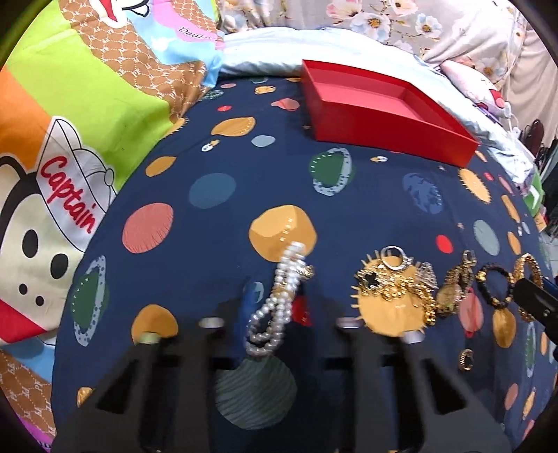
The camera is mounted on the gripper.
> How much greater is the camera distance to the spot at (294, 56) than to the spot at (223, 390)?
About 274 mm.
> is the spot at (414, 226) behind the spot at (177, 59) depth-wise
no
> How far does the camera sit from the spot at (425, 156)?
Close to 218 mm.
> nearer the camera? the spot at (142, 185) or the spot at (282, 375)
The spot at (282, 375) is nearer.
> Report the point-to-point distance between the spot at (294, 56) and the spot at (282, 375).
Around 527 mm, point to point.
